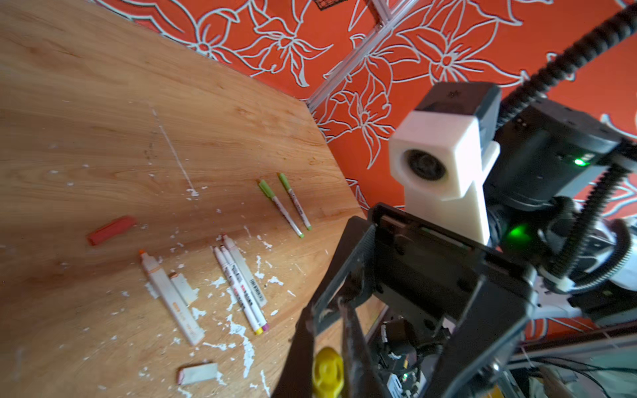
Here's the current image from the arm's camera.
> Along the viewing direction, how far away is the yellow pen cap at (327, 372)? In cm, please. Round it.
The yellow pen cap at (327, 372) sits about 8 cm away.
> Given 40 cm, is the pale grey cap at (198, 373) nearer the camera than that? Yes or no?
Yes
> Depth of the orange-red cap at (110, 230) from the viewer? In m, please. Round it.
0.25 m or so.
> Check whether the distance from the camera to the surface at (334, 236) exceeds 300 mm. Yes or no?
Yes
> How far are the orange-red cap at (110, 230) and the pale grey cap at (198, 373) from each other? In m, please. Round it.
Around 0.17 m.
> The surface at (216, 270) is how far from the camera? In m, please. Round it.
Roughly 0.32 m from the viewpoint.
